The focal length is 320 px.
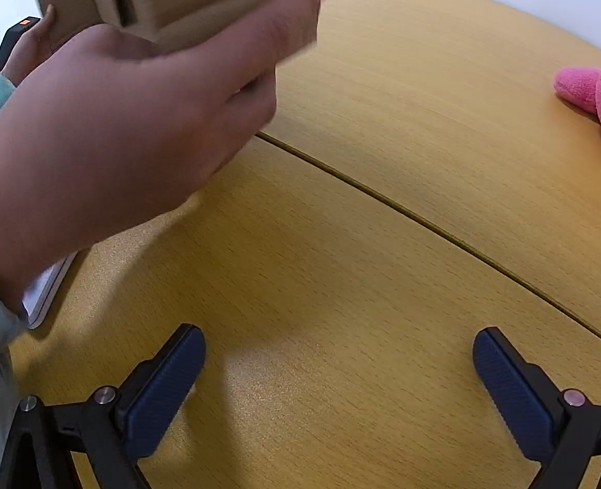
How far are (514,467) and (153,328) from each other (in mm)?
165

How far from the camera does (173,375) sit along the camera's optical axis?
0.090m

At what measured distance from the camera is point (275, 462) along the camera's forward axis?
99mm

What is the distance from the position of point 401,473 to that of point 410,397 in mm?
31

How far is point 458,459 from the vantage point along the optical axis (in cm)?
8.8

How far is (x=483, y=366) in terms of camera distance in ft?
0.307

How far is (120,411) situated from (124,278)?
97mm

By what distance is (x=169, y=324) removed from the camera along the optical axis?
5.19 inches

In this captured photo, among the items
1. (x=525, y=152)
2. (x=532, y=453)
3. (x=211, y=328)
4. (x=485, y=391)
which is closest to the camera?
(x=532, y=453)

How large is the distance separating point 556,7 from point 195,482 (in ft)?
1.926

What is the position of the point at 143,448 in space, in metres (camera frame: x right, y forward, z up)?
(-0.043, 0.063, -0.053)

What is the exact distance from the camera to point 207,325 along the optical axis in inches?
5.11

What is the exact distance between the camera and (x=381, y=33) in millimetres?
236

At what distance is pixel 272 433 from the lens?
105mm

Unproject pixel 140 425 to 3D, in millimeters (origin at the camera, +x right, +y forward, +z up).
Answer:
(-43, 66, -47)

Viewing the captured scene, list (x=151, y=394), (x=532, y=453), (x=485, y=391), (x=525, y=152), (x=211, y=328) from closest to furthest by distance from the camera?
(x=532, y=453), (x=151, y=394), (x=485, y=391), (x=211, y=328), (x=525, y=152)

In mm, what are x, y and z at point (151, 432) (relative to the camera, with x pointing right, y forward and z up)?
(-43, 70, -52)

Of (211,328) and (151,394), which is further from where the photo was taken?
(211,328)

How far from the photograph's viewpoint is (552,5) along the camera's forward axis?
23.5cm

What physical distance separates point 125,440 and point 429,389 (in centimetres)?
10.3

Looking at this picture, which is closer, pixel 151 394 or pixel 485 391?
pixel 151 394

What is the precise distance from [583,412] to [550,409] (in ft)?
0.034

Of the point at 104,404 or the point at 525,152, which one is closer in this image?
the point at 104,404
